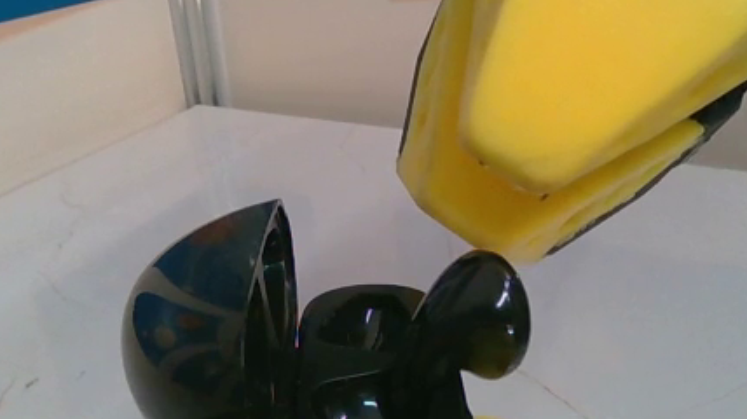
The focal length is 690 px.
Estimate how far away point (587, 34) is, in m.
0.083
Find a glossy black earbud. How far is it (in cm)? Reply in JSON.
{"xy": [470, 327], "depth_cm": 7.6}
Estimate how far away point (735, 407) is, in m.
0.310
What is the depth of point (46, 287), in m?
0.434
